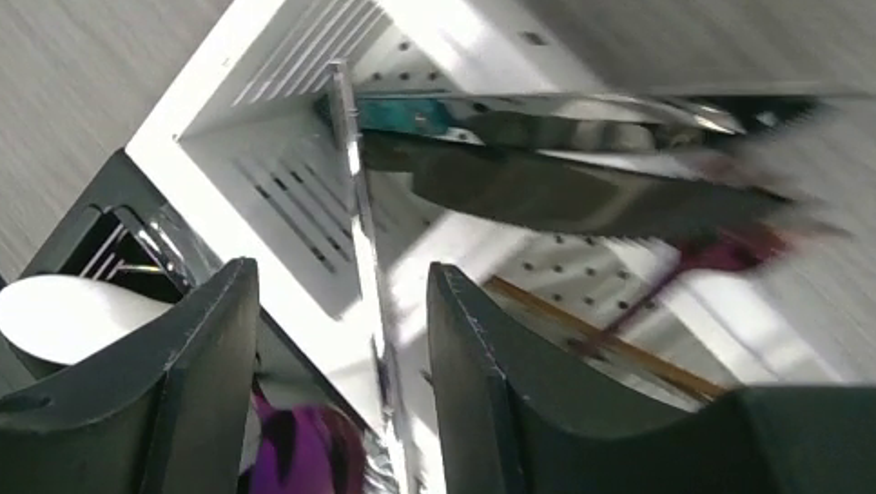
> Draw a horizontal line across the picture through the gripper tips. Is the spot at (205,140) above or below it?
above
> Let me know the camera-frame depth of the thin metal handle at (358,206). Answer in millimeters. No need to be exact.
194 mm
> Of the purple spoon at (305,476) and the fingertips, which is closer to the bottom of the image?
the purple spoon at (305,476)
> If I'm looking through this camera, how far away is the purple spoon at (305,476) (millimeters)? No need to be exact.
173 mm
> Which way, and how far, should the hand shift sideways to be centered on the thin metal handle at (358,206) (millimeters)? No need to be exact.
right by 4 mm
